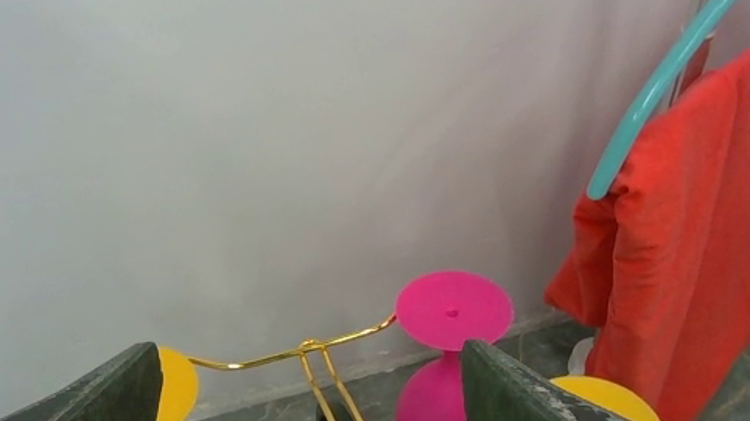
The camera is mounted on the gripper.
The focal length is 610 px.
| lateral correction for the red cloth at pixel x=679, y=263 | right |
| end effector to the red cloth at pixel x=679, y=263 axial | 6.5 inches |
